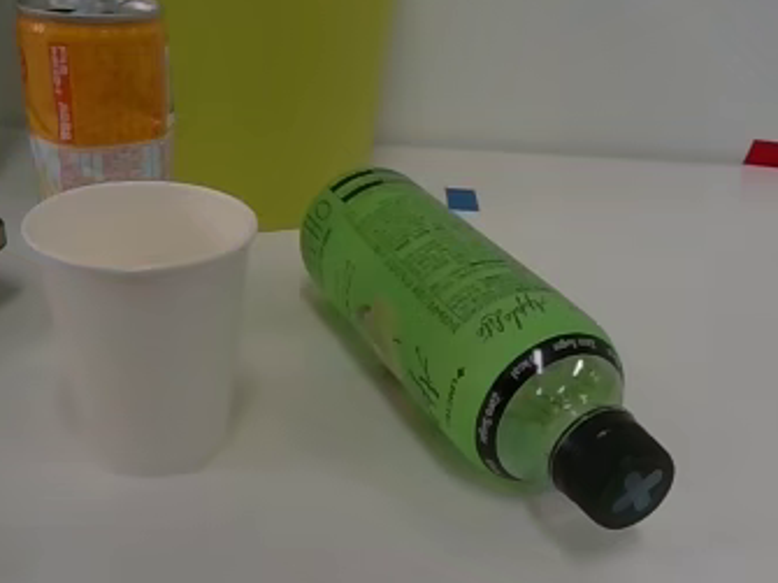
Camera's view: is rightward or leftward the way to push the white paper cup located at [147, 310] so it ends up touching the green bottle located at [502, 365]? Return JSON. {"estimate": "rightward"}
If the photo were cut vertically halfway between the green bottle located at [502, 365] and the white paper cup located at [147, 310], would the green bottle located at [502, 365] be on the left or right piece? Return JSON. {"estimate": "right"}
